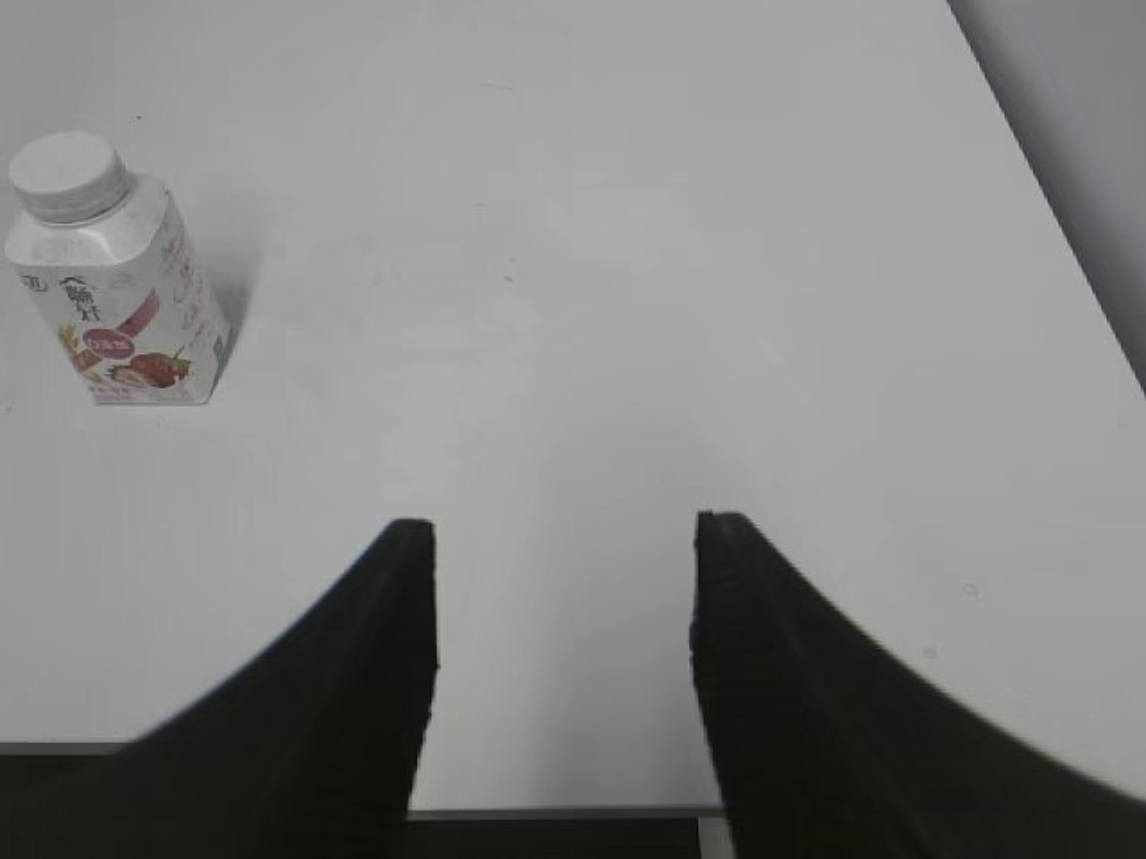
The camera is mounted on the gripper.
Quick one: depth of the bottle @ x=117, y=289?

Looks like 35.5 centimeters.

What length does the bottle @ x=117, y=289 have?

Roughly 12.6 centimeters.

